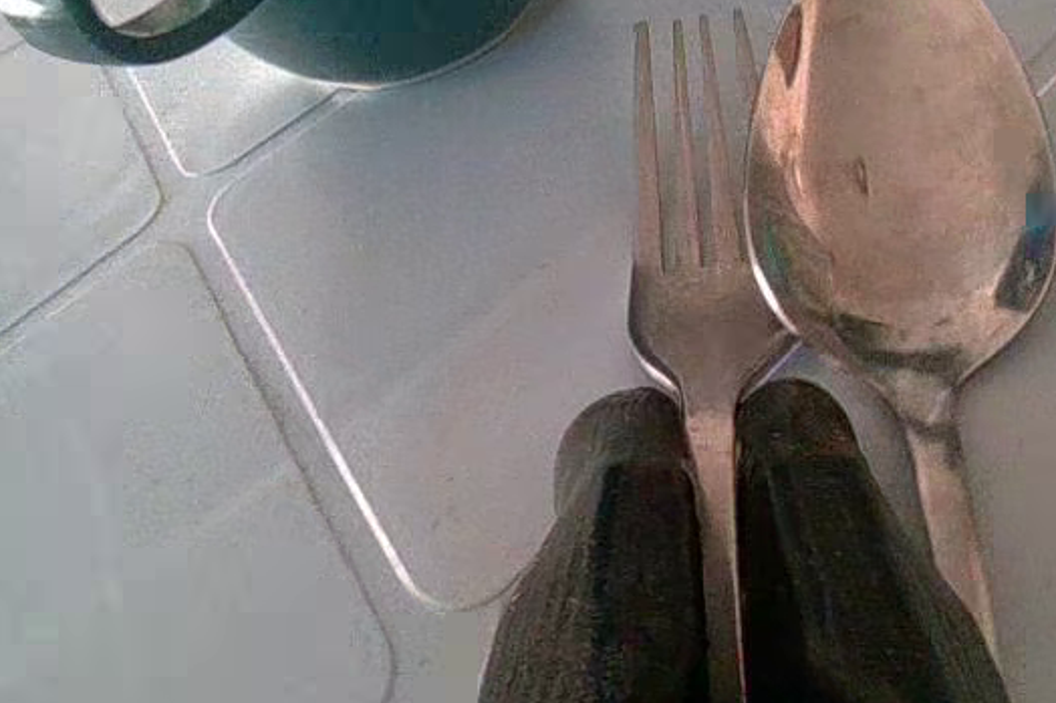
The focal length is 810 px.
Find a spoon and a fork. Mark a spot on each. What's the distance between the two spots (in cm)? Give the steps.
Spoon: pixel (905, 194), depth ≈ 10.8 cm
Fork: pixel (704, 327), depth ≈ 11.0 cm
Offset in the image plane ≈ 3.2 cm
Depth offset = 11.0 - 10.8 = 0.2 cm
Total distance = √(offset in the image plane² + depth offset²) = √(3.2² + 0.2²) = 3.2 cm
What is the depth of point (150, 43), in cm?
11.0
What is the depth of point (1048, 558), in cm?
9.2
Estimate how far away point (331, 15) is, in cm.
12.8
